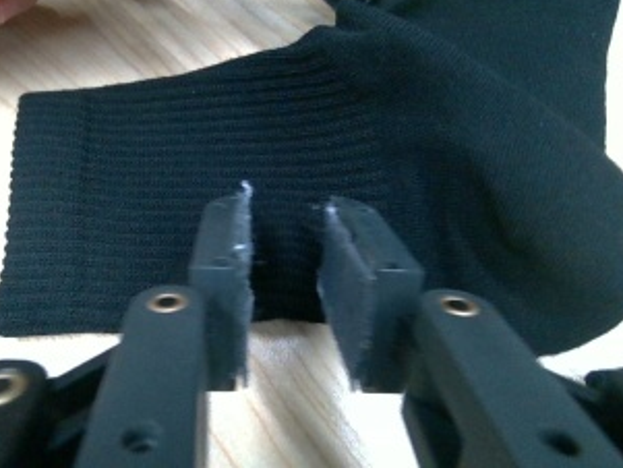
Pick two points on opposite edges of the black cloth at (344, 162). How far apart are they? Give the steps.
Actual size ≈ 13.9 cm
Opposite edges: (15, 162), (611, 162)
Apparent size = 611 − 15 = 596 px
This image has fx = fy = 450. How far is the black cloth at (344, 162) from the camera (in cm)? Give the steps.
Depth = focal length × actual size / apparent size = 450 × 13.9 / 596 = 10.5 cm
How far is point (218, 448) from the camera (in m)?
0.095
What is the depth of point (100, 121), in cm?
12.5
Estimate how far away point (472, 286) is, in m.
0.098
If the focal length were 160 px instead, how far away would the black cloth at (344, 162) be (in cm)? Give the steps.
Depth = focal length × actual size / apparent size = 160 × 13.9 / 596 = 3.7 cm
